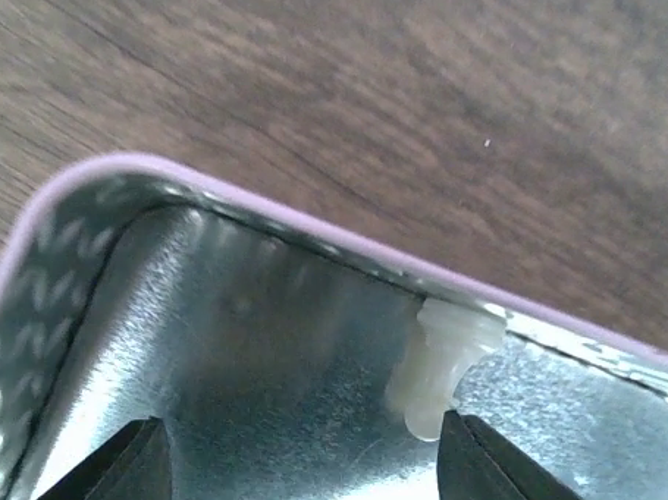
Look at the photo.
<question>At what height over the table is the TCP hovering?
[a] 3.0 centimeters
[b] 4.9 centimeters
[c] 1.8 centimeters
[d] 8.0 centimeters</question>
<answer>[c] 1.8 centimeters</answer>
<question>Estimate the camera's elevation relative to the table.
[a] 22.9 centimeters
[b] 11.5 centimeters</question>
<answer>[b] 11.5 centimeters</answer>
